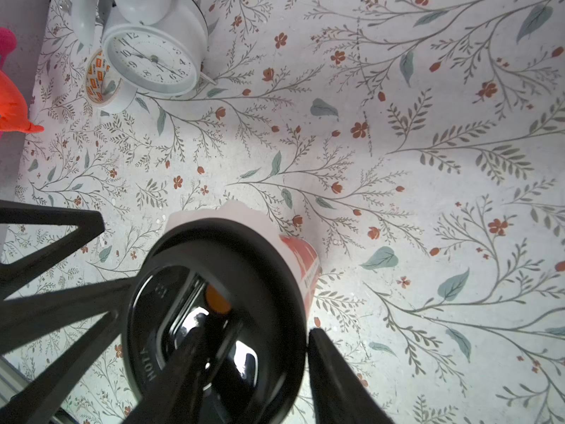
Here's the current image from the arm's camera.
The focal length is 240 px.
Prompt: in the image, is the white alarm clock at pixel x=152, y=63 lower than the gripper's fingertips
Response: No.

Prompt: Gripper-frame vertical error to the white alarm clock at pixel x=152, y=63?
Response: 10.5 cm up.

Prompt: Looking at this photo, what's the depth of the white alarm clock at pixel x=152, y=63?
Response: 27.4 cm.

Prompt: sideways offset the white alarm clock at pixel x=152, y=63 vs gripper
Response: 12.5 cm to the left.

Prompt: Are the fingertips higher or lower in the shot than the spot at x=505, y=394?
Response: Higher.

